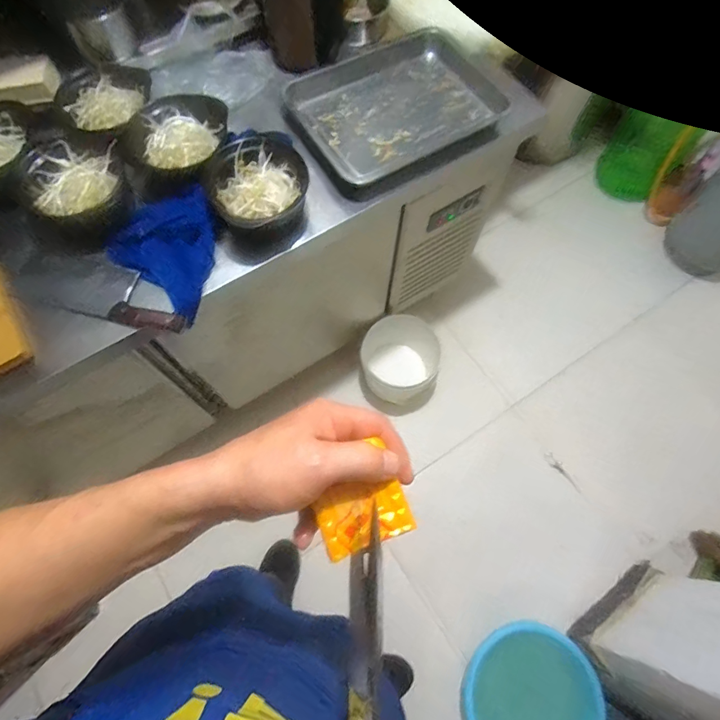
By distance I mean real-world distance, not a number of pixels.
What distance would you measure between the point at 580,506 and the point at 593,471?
0.369 ft

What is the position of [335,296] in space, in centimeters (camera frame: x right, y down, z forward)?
(-6.1, -15.6, 108.4)

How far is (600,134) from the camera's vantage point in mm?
1731

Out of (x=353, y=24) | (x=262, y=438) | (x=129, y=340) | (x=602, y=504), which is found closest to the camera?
(x=262, y=438)

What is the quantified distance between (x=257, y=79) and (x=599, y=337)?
1300mm

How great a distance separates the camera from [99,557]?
275 millimetres

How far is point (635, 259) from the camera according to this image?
1.66m

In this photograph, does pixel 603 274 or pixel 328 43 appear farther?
pixel 603 274

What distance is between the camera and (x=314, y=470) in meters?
0.27

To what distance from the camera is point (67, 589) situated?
0.27m

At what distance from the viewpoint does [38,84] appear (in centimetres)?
79.6

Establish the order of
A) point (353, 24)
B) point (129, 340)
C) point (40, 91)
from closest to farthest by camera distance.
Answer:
point (129, 340) < point (40, 91) < point (353, 24)

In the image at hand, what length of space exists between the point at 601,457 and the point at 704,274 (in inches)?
32.83

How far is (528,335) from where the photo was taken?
1.53 m

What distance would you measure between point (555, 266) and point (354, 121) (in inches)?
42.22

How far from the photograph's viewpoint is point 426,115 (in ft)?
2.87

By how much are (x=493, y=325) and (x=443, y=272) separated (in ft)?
1.14

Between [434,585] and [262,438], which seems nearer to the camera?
[262,438]

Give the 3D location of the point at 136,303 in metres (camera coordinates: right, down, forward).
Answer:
(-0.366, -0.093, 0.717)

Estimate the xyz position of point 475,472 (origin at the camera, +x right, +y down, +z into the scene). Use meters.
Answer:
(0.376, 0.365, 1.427)

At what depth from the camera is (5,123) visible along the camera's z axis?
775mm

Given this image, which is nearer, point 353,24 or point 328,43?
point 328,43

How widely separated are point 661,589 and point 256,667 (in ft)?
3.88
